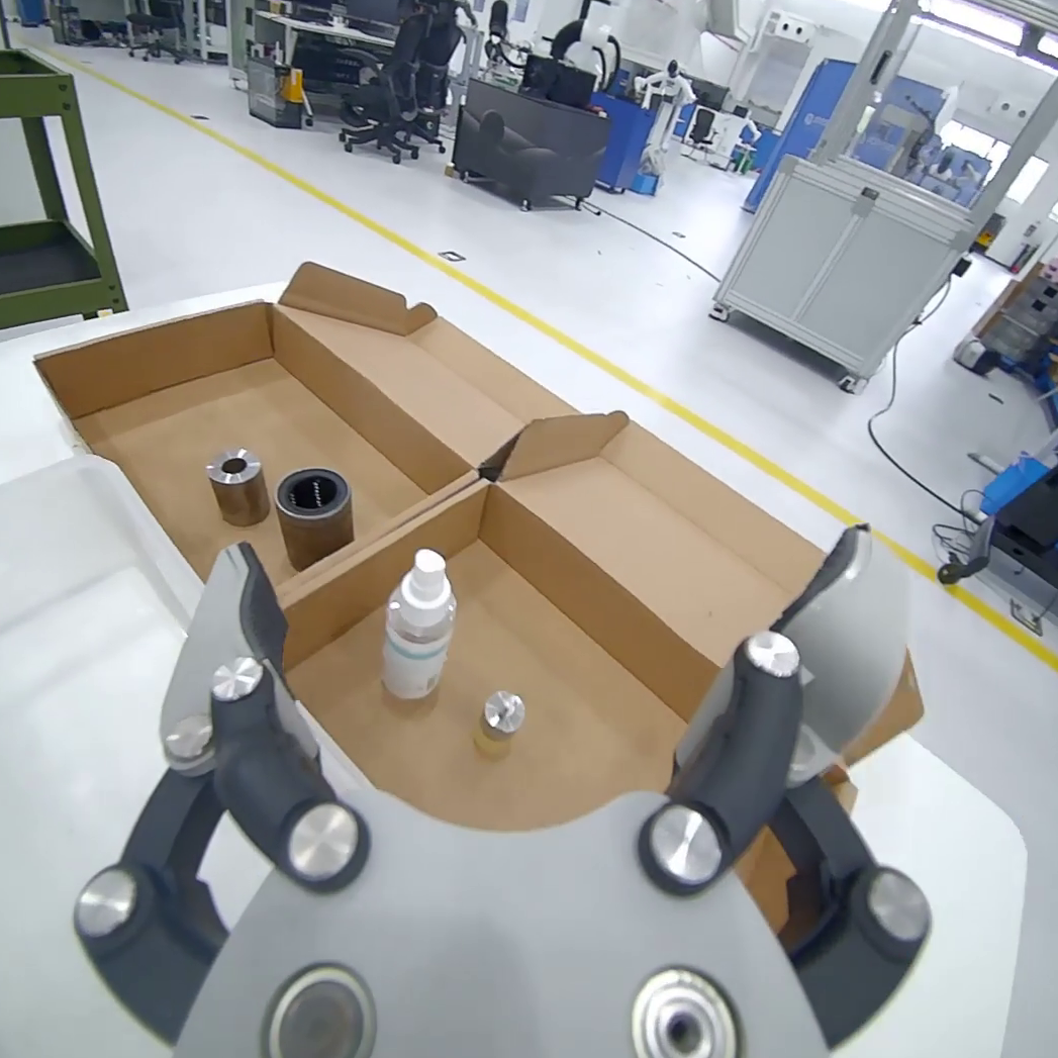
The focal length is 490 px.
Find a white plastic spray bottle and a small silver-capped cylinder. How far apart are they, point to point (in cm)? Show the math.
White plastic spray bottle: at (420, 627), depth ≈ 26.4 cm
Small silver-capped cylinder: at (500, 719), depth ≈ 28.9 cm
Offset in the image plane ≈ 7.5 cm
Depth offset = 28.9 − 26.4 = 2.5 cm
Straight-line distance = √(offset in the image plane² + depth offset²) = √(7.5² + 2.5²) = 7.9 cm
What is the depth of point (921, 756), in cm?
37.9
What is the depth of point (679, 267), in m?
3.269
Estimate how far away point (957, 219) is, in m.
1.701
